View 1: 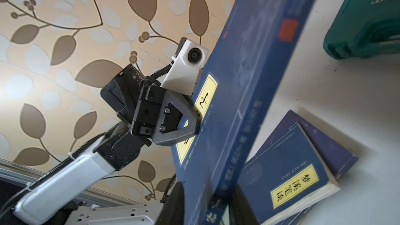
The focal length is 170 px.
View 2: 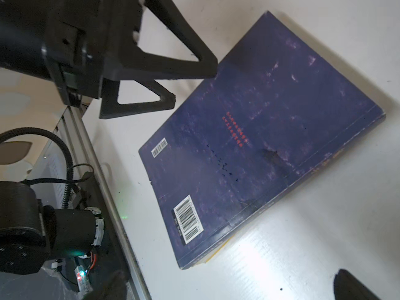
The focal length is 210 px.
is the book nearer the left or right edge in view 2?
right
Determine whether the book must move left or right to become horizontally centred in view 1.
left
